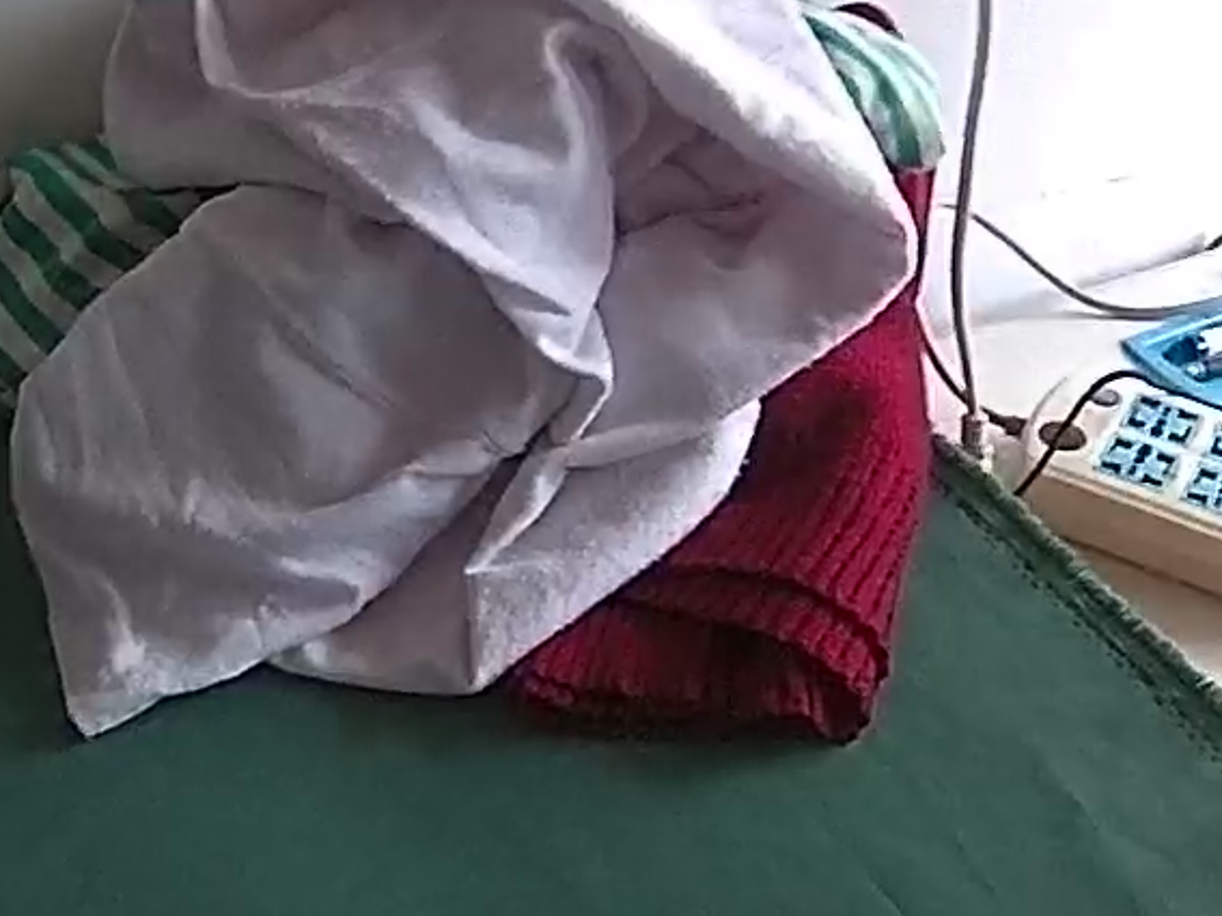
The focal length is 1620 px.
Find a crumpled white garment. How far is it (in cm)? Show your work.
Location: (434, 283)
Edge pixels: (64, 326), (913, 232)
Size in the image = sqrt((913 - 64)**2 + (326 - 232)**2) = 854 px
Physical size ~ 23.6 cm
Distance = focal length * physical size / size in the image = 1620 * 23.6 / 854 = 44.8 cm
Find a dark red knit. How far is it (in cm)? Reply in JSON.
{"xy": [755, 563], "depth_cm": 43.1}
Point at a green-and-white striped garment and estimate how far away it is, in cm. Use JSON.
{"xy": [24, 246], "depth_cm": 49.9}
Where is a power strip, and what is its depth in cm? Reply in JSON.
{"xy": [1207, 477], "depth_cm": 63.0}
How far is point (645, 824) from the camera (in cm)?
39.7
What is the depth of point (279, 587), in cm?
42.7
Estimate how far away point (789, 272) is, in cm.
43.3
